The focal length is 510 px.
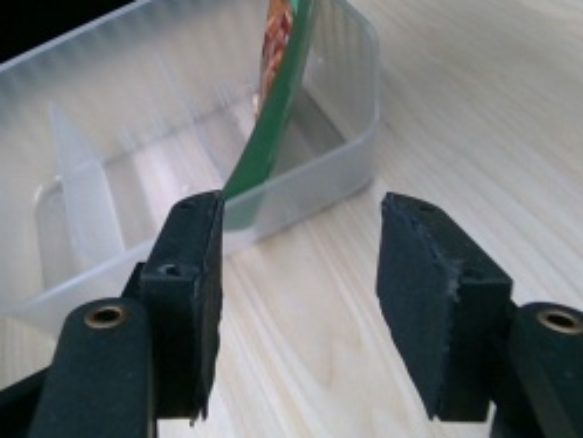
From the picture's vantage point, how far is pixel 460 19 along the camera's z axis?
37.1cm

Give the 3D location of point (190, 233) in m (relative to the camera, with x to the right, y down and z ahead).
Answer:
(-0.017, 0.002, 0.083)

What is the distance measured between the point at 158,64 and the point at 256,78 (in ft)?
0.24

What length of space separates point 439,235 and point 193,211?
42 millimetres

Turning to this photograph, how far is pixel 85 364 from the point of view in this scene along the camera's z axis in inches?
2.33

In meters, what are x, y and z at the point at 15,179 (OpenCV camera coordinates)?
(-0.187, -0.027, 0.329)

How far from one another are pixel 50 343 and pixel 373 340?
17.9 cm

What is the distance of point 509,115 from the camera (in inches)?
12.26

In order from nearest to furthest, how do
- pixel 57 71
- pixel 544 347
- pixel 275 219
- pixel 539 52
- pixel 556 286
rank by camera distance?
pixel 544 347 → pixel 556 286 → pixel 275 219 → pixel 57 71 → pixel 539 52

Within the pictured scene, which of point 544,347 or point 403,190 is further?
point 403,190

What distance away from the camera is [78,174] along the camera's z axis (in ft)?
1.09

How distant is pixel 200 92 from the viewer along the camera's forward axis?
35.3 centimetres

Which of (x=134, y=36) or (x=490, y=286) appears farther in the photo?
(x=134, y=36)

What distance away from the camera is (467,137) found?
1.012ft

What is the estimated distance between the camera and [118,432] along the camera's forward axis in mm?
51

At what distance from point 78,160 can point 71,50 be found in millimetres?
75

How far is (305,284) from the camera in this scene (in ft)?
0.90

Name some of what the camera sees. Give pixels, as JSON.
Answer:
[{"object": "pouch", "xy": [284, 55]}]
